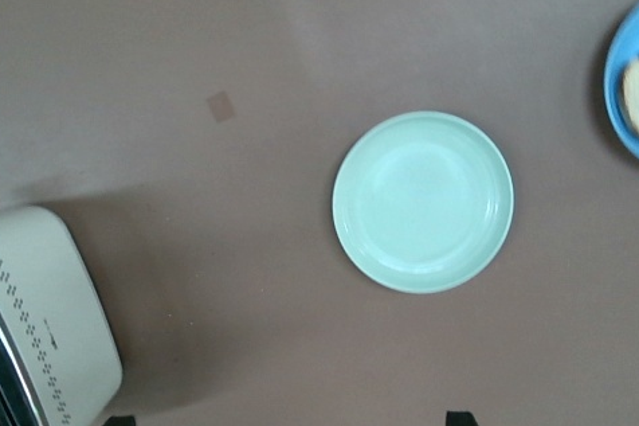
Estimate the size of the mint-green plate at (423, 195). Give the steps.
Real span ≈ 20.1 cm
Opposite edges: (423, 112), (423, 292)
Apparent span = 292 - 112 = 180 px
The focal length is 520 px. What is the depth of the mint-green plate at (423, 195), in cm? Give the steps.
Depth = focal length · real span / apparent span = 520 · 20.1 / 180 = 58.1 cm
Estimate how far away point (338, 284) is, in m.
0.612
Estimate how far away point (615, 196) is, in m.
0.591
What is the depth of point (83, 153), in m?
0.584
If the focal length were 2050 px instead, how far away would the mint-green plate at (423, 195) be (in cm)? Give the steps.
Depth = focal length · real span / apparent span = 2050 · 20.1 / 180 = 228.9 cm
